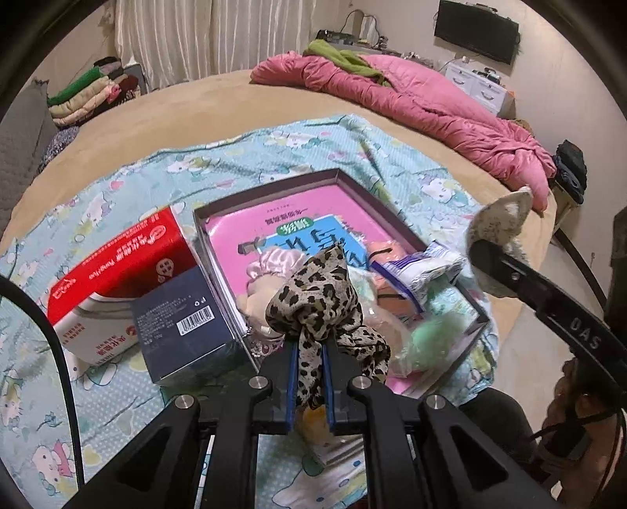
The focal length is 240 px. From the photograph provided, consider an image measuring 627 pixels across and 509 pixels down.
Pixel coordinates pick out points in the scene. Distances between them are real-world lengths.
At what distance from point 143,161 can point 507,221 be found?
60.5 centimetres

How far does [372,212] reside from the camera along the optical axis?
0.318 metres

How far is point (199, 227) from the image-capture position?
0.837 ft

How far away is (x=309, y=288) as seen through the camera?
0.107m

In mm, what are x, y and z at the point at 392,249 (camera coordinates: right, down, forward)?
(90, -27, 257)

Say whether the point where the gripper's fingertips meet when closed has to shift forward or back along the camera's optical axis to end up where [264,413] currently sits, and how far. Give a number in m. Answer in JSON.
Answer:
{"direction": "back", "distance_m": 0.062}

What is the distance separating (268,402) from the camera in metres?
0.073

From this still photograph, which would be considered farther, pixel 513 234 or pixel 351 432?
pixel 513 234

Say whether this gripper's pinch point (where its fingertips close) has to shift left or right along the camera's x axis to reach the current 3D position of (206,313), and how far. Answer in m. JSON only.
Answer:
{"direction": "left", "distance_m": 0.075}

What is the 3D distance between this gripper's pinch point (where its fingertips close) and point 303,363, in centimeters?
3.0

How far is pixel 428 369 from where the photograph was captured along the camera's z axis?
18.6cm

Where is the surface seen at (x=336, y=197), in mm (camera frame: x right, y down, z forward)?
(37, -111, 337)

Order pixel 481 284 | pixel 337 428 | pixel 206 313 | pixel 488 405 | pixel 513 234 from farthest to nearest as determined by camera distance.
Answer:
pixel 488 405, pixel 206 313, pixel 481 284, pixel 513 234, pixel 337 428

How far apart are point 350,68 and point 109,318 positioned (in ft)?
3.493

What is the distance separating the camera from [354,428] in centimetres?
6.4

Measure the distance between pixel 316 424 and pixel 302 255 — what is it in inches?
5.96

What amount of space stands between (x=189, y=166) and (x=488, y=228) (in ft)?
1.533

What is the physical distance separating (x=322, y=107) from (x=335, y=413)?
31.46 inches

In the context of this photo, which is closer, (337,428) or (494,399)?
(337,428)

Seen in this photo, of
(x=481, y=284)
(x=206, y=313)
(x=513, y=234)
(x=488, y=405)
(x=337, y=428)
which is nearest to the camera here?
(x=337, y=428)

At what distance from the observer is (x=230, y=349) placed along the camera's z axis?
161mm

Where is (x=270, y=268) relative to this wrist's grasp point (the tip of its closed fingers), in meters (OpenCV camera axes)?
(-0.037, -0.040, 0.087)

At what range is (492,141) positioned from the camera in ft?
1.572

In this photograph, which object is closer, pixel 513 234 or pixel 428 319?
pixel 513 234

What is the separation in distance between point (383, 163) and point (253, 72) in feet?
2.993

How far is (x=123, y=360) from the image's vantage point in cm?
18.4

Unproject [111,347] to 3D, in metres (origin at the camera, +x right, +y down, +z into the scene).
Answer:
(-0.200, 0.073, 0.170)
